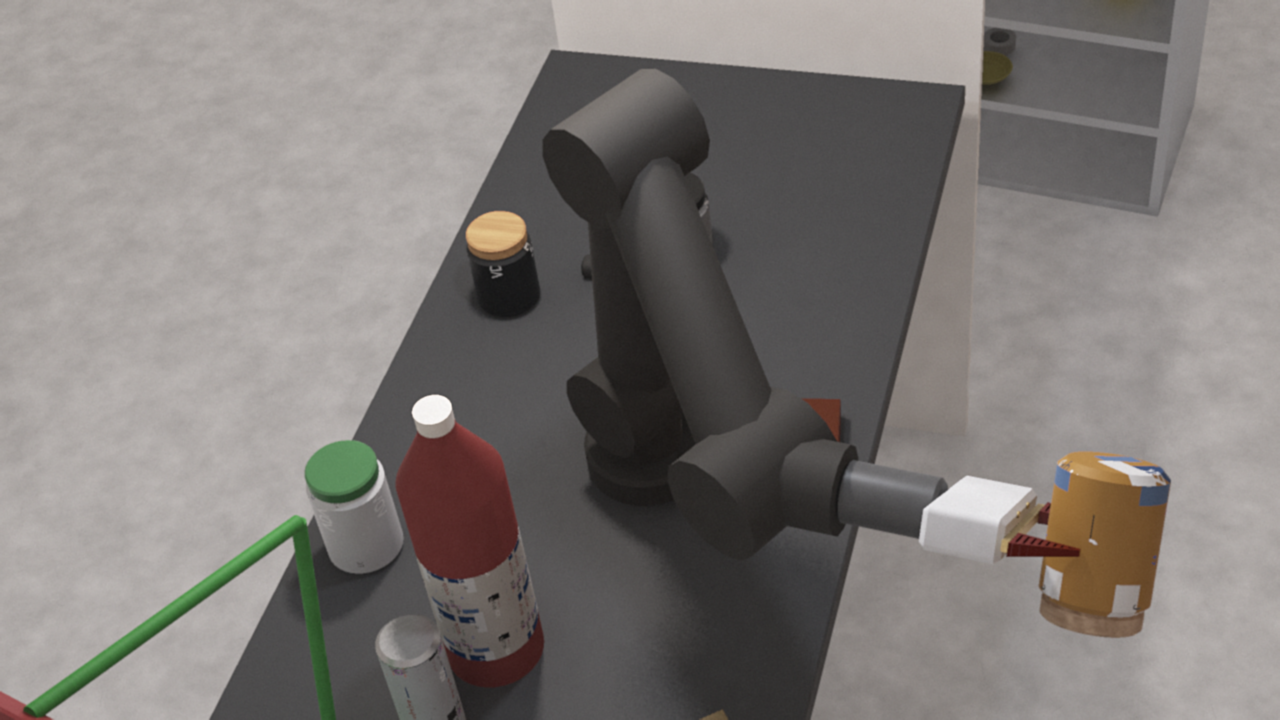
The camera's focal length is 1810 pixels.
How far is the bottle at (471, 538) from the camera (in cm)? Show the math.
True span ≈ 8.5 cm
Endpoints: (416, 555), (517, 525)
Span in pixels = sqrt((517 - 416)^2 + (555 - 525)^2) = 105 px
Depth = focal length * true span / span in pixels = 1810 * 8.5 / 105 = 146.5 cm
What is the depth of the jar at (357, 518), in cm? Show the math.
True span ≈ 12.7 cm
Endpoints: (332, 443), (374, 570)
Span in pixels = sqrt((374 - 332)^2 + (570 - 443)^2) = 134 px
Depth = focal length * true span / span in pixels = 1810 * 12.7 / 134 = 171.5 cm
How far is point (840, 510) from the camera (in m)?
1.328
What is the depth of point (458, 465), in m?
1.410
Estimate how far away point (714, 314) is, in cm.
137.4
